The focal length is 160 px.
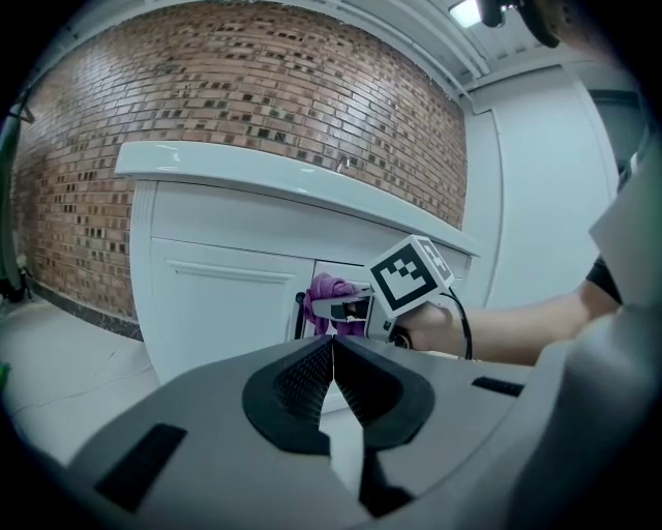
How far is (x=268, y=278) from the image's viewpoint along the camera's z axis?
0.831 feet

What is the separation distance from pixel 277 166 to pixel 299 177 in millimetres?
33

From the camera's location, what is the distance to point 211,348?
23.4 centimetres

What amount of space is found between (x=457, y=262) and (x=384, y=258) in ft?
1.611

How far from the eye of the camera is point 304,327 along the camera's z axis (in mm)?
294

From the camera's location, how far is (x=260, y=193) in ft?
0.692

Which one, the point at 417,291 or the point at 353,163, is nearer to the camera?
the point at 417,291

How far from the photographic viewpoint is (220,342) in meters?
0.240

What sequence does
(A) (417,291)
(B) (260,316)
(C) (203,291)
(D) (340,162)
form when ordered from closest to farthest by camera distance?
(A) (417,291), (C) (203,291), (B) (260,316), (D) (340,162)

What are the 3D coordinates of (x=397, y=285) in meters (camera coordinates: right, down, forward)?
(0.064, 0.024, 0.144)

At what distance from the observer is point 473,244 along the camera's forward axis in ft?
1.372

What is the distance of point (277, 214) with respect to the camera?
23.5cm

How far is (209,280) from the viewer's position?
0.217m

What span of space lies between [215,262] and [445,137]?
67.55 inches

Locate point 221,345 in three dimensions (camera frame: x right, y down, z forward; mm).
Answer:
(-212, 163, 242)

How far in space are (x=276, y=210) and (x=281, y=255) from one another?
73mm

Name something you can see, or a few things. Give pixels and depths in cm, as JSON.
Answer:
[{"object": "cloth", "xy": [326, 285], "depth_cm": 23.9}, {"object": "cabinet", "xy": [229, 301], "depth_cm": 23.6}]

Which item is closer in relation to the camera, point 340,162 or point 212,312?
point 212,312
